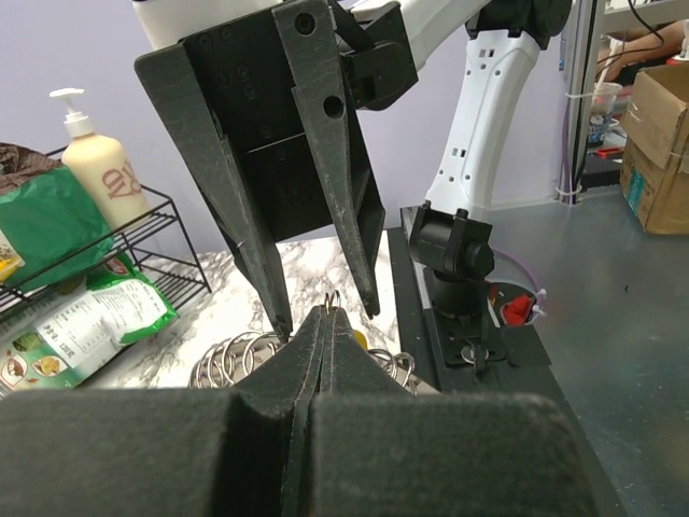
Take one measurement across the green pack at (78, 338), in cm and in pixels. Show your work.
Physical span ≈ 10.6 cm
Endpoints: (50, 296), (98, 368)
Span in pixels = √((98 − 50)² + (368 − 296)²) = 87 px
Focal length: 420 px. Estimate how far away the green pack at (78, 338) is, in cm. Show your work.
Distance = focal length × physical span / span in pixels = 420 × 10.6 / 87 = 51.2 cm
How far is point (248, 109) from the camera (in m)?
0.18
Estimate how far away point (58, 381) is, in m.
0.49
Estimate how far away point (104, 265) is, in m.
0.57
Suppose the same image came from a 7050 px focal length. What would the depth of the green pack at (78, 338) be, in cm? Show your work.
Distance = focal length × physical span / span in pixels = 7050 × 10.6 / 87 = 859.0 cm
